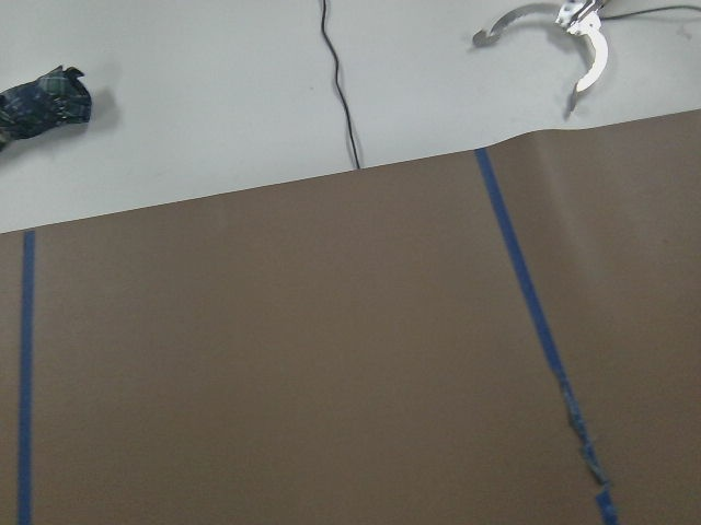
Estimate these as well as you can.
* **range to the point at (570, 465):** 35.5 centimeters
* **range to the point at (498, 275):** 40.6 centimeters
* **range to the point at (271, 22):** 64.7 centimeters
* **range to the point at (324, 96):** 60.4 centimeters
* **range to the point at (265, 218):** 43.4 centimeters
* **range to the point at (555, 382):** 37.5 centimeters
